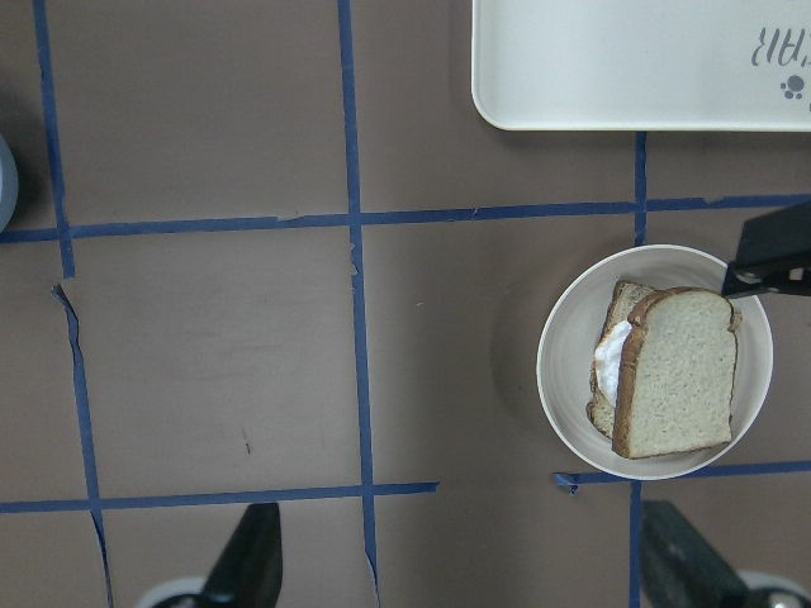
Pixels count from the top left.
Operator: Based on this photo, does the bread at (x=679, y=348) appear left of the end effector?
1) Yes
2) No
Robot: 2)
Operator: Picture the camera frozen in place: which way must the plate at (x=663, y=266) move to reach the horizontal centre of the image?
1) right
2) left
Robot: 2)
